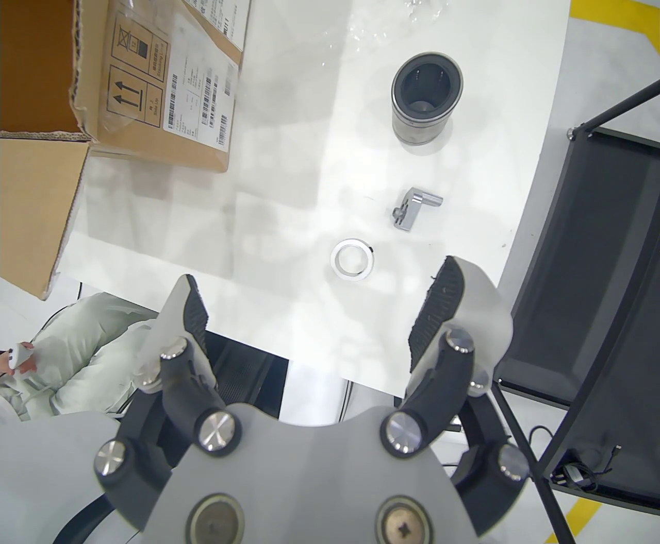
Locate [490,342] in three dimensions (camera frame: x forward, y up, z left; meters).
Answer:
(0.074, -0.026, -0.053)

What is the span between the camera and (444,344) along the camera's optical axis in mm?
72

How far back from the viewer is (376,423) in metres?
0.06

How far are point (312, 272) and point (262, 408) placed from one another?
1.725 ft

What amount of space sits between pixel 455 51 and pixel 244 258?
1.082 ft

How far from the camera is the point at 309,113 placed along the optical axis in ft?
0.90

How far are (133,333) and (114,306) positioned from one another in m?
0.10

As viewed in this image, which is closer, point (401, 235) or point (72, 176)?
point (72, 176)

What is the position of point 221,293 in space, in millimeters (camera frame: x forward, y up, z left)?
(353, -48, 144)

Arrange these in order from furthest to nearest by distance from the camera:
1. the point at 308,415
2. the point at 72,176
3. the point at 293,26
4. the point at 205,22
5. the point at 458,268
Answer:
1. the point at 308,415
2. the point at 293,26
3. the point at 205,22
4. the point at 72,176
5. the point at 458,268

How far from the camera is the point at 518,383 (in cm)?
71.1

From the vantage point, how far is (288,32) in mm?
265

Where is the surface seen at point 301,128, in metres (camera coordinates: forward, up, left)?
(0.279, 0.153, 0.023)

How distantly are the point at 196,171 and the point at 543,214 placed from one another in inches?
34.55

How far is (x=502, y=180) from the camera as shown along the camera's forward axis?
230 mm

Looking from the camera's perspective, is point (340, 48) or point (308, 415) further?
point (308, 415)

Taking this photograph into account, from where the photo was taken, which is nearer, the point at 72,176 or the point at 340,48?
the point at 72,176

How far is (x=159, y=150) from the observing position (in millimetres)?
217

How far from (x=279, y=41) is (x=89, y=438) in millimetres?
572

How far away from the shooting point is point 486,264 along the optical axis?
24.9 centimetres

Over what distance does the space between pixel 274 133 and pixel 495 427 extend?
320 mm

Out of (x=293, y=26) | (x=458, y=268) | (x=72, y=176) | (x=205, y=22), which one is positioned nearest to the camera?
(x=458, y=268)

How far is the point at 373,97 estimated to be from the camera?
0.25 metres
